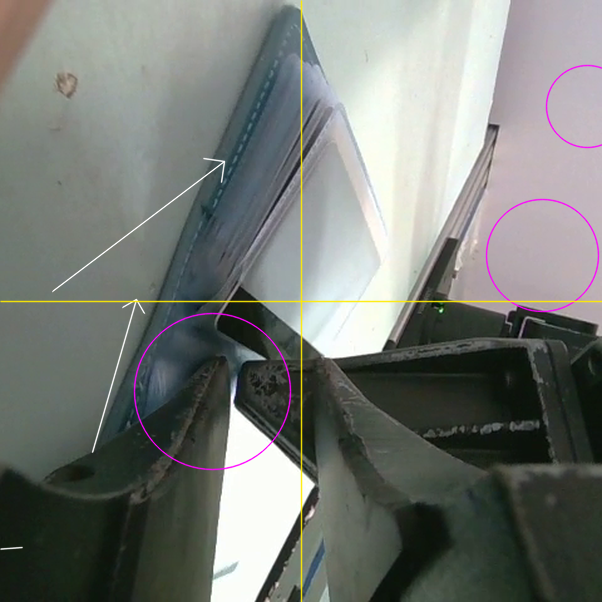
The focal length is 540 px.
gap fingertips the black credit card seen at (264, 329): 0.4 in.
